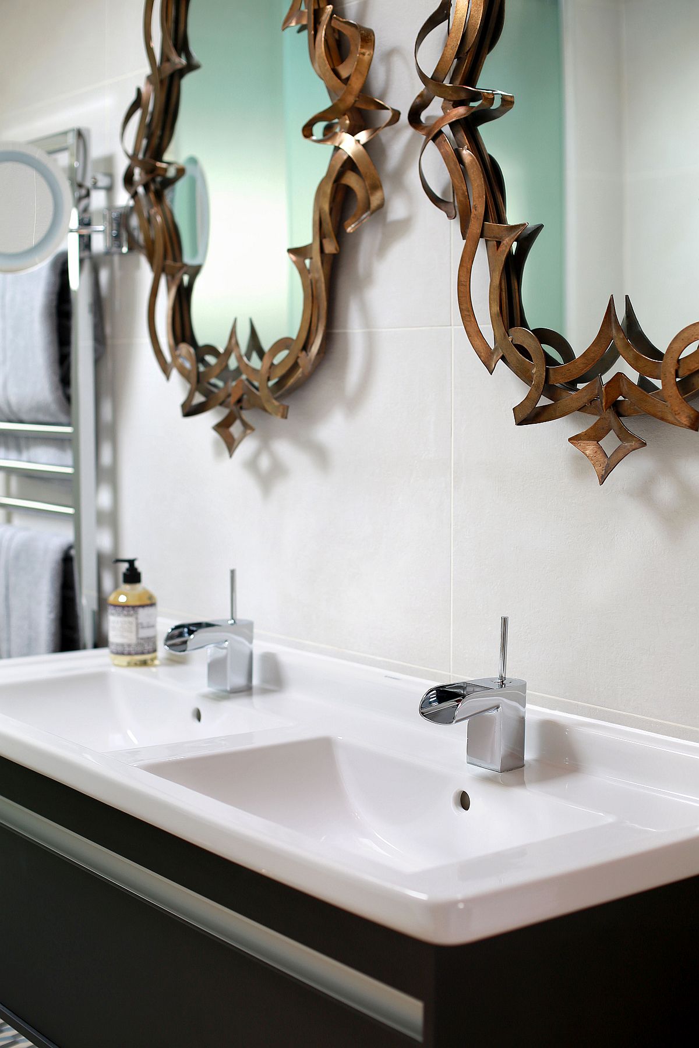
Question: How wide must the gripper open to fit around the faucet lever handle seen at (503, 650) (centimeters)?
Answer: 0.7 cm

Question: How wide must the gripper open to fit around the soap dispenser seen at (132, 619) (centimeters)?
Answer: 6.5 cm

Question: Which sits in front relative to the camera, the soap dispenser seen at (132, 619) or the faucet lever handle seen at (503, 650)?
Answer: the faucet lever handle

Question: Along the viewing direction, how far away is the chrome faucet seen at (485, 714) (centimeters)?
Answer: 183.1 cm

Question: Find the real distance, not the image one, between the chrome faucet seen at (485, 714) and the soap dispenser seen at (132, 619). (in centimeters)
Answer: 66.3 cm

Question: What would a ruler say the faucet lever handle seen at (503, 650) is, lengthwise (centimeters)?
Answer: 7.8 cm

